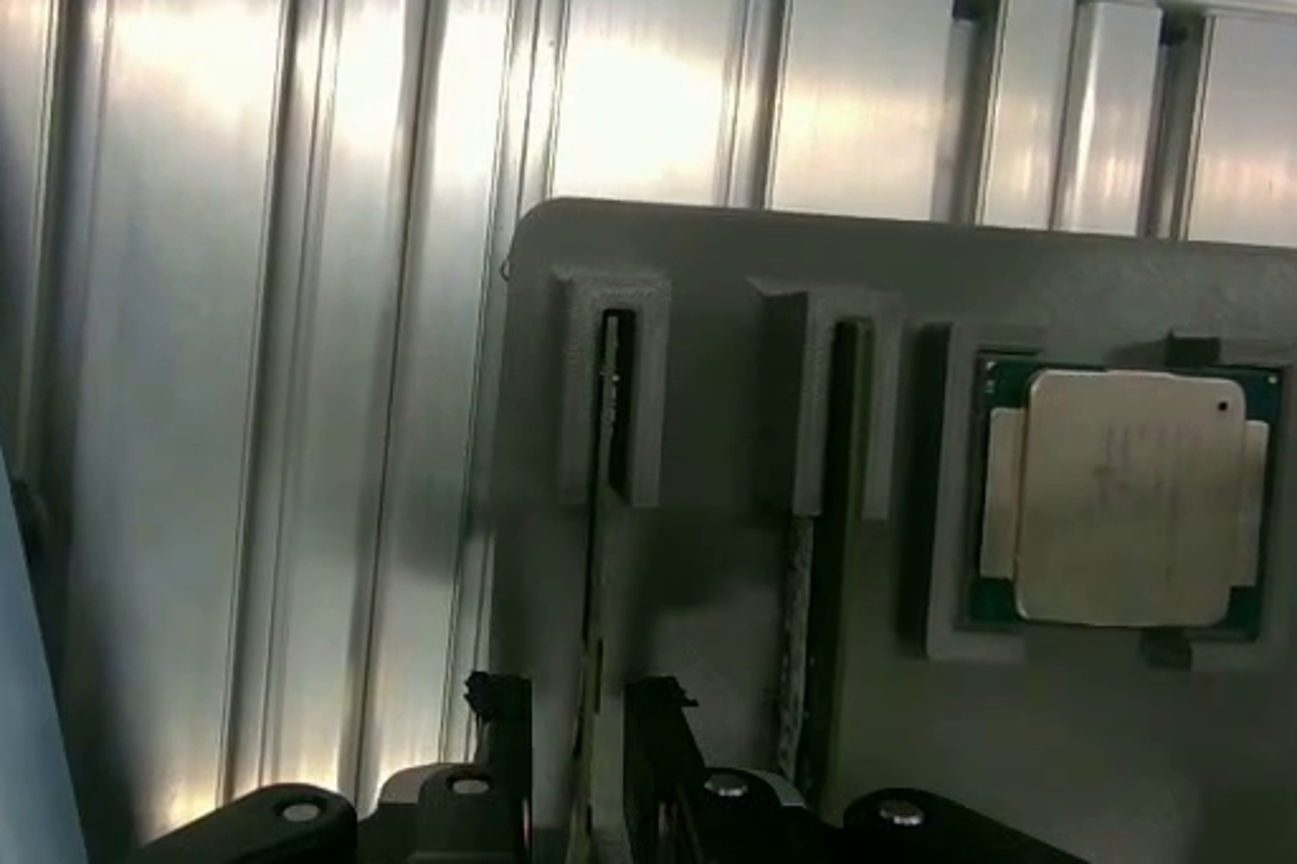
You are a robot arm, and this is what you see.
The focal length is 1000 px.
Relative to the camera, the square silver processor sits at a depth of 17 centimetres.
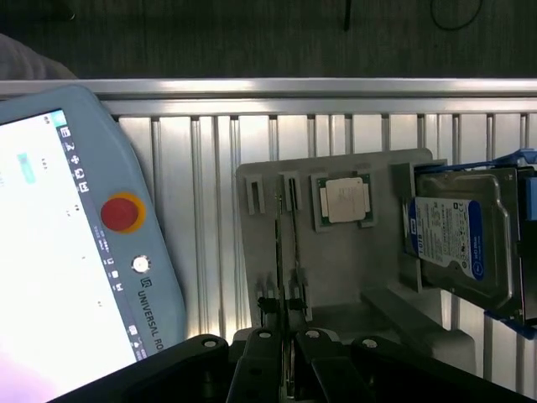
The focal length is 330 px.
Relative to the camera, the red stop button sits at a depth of 28 centimetres.
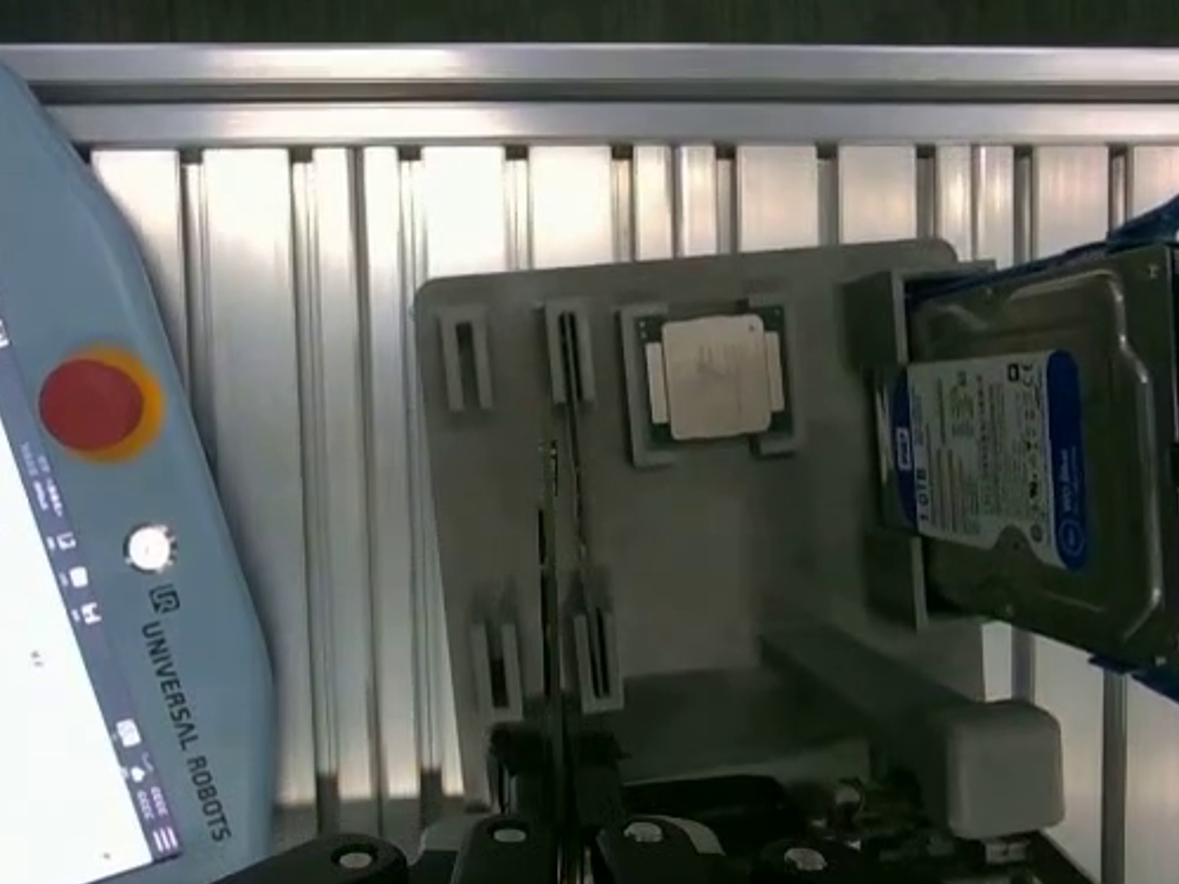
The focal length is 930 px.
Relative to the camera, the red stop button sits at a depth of 29 centimetres.
